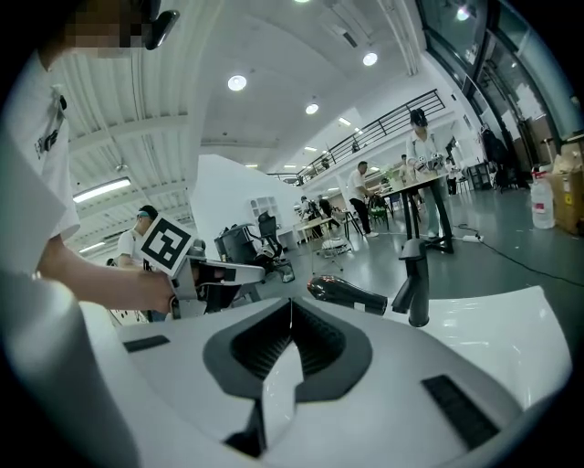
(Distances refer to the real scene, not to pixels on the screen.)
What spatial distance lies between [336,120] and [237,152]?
5.50 m

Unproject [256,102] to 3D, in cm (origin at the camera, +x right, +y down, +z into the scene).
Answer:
(-142.2, -484.2, 409.9)

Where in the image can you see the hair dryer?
(351, 295)

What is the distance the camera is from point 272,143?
6.96 meters

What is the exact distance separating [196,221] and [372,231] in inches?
153.87

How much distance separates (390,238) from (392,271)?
3.784 feet

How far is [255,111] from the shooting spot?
452.9cm

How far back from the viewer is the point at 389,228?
2.67 m

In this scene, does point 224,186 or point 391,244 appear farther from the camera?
point 224,186

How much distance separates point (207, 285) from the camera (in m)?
0.18

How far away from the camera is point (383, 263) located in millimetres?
1379

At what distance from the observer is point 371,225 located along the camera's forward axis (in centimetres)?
362.1

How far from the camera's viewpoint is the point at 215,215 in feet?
9.73

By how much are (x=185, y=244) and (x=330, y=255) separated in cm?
236.8

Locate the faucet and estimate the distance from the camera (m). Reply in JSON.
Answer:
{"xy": [415, 280], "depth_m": 0.174}

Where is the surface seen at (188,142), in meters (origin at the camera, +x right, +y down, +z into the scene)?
(-1.522, -1.239, 1.491)

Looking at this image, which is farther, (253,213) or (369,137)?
(369,137)

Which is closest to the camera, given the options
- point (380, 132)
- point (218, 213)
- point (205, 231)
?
point (205, 231)

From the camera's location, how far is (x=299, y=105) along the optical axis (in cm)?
484.1
